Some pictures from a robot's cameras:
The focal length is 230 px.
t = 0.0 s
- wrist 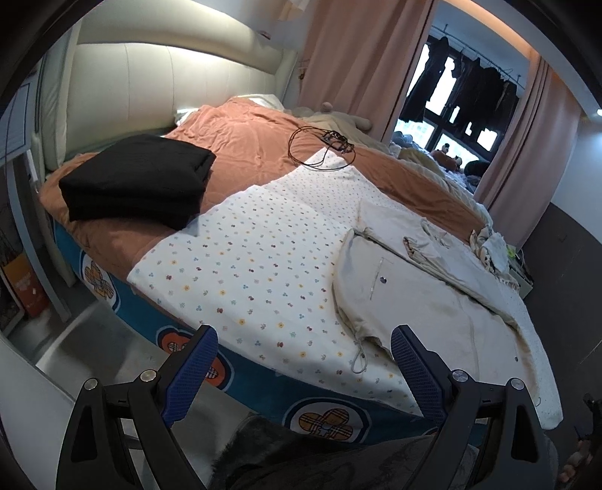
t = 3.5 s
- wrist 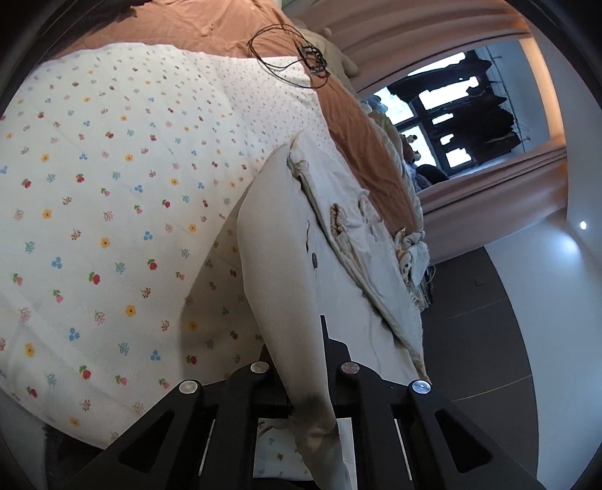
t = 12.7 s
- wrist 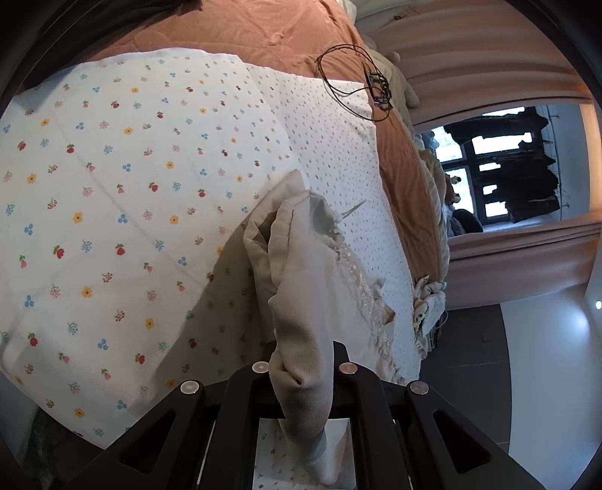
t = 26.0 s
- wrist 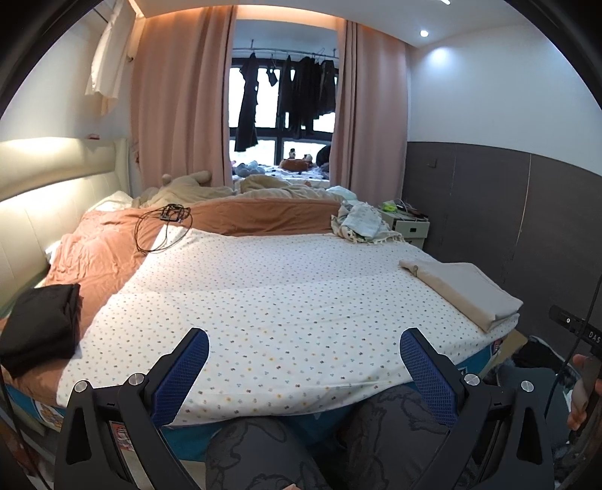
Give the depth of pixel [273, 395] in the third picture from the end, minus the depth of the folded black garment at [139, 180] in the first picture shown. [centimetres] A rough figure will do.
-20 centimetres
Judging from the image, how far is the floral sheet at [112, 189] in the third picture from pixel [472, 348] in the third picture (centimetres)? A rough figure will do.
226 centimetres
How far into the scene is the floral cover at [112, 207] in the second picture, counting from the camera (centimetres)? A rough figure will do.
11 centimetres
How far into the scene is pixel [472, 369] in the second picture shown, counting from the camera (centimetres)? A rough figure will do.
120 centimetres
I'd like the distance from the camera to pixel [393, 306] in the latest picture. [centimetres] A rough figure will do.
58 centimetres
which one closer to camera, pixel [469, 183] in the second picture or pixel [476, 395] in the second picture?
pixel [476, 395] in the second picture
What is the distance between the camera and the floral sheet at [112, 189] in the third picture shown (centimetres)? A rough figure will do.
11 centimetres
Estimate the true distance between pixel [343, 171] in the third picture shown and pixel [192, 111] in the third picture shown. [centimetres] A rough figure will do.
38 centimetres
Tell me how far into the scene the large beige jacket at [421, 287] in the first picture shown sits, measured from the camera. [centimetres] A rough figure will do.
44 centimetres
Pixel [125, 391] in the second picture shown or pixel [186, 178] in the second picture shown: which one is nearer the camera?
pixel [125, 391] in the second picture shown
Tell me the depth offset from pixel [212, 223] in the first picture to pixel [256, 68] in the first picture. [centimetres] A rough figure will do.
69 centimetres
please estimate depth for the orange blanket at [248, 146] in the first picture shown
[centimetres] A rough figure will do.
74 centimetres
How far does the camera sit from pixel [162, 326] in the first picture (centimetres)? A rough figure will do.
34 centimetres
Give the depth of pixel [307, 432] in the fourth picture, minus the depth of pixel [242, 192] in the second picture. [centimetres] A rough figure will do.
16 centimetres
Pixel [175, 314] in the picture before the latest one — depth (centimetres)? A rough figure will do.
14 centimetres
